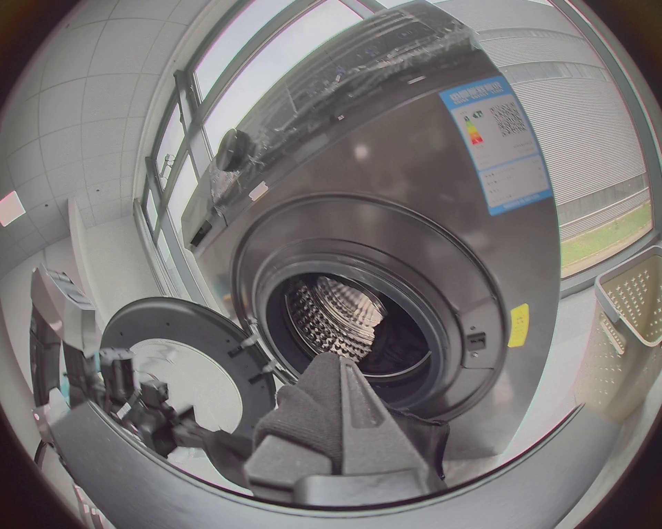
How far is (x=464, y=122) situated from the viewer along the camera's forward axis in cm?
9.5

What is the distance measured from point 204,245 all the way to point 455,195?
403mm

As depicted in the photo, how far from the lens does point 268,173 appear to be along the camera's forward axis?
0.605 ft

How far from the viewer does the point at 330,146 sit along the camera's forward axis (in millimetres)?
148

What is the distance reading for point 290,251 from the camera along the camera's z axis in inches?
8.94

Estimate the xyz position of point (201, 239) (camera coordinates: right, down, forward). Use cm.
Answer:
(-26.1, -5.1, 31.1)

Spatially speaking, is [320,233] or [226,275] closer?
[320,233]

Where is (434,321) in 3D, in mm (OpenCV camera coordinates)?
(111, 62, 173)

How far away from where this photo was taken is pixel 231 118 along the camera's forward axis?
3.051 ft

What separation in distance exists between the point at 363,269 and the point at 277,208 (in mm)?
122

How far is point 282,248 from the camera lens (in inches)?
9.05

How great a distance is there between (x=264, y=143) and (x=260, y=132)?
0.72 inches

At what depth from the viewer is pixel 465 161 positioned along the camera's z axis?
0.351 feet

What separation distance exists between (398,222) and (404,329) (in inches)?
12.53

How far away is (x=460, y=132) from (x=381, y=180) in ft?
0.255

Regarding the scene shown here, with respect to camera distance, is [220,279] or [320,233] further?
[220,279]

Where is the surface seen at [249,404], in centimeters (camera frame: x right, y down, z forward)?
(-18.1, 30.9, 31.2)

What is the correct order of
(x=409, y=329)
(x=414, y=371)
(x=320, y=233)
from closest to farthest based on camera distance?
1. (x=320, y=233)
2. (x=414, y=371)
3. (x=409, y=329)

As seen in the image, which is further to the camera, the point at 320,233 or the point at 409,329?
the point at 409,329

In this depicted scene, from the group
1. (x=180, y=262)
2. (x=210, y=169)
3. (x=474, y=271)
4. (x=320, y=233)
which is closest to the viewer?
(x=474, y=271)

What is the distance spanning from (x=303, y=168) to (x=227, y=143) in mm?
131

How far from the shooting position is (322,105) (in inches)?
5.11

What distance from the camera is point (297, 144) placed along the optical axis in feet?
0.515
